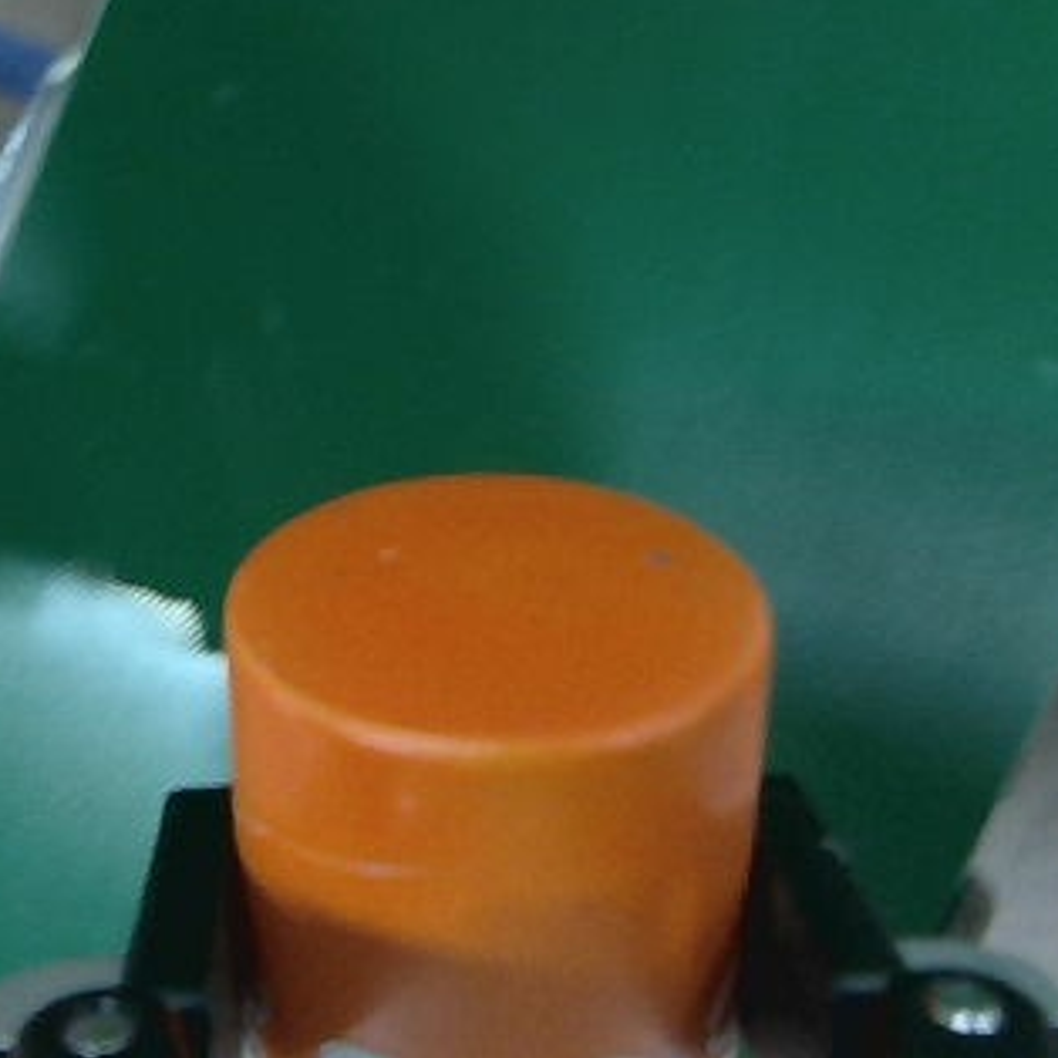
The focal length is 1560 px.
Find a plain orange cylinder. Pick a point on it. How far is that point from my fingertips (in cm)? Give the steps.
Where the fingertips would meet: at (477, 873), depth ≈ 16.0 cm
Plain orange cylinder: at (500, 675), depth ≈ 12.5 cm
Forward = object depth - fingertip depth = 12.5 - 16.0 = -3.5 cm
Right of the fingertips ≈ -0.1 cm
Down from the fingertips ≈ -2.9 cm
Straight-line distance = sqrt(forward^2 + right^2 + down^2) = sqrt((-3.5)^2 + (-0.1)^2 + (-2.9)^2) = 4.5 cm
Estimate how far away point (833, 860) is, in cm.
13.1
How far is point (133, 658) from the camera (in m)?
0.197
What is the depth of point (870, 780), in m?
0.202
